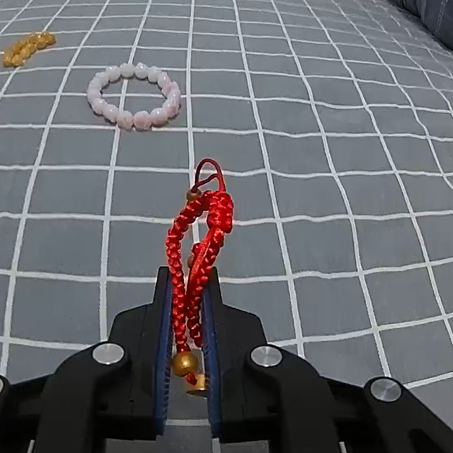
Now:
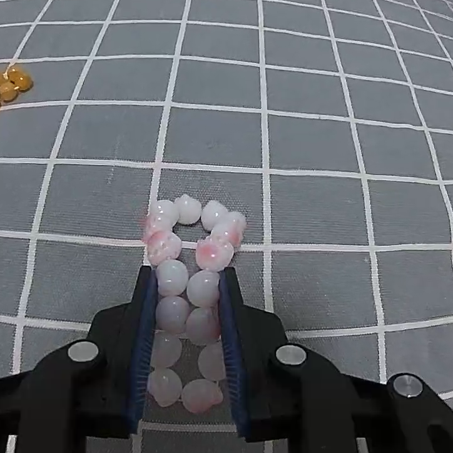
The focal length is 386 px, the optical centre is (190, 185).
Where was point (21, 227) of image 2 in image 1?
[51, 95]
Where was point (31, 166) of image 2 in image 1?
[57, 73]
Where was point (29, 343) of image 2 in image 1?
[52, 140]
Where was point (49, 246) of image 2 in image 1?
[67, 101]
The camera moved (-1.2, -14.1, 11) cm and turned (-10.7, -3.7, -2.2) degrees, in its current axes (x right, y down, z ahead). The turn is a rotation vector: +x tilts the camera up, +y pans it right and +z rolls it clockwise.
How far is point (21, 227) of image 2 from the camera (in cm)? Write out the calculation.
In image 1: (51, 95)
Lens distortion: too large to triangulate
Depth by eye ≈ 15.4 cm
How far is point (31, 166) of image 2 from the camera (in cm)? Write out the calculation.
In image 1: (57, 73)
Lens distortion: too large to triangulate
Depth by eye ≈ 16.9 cm
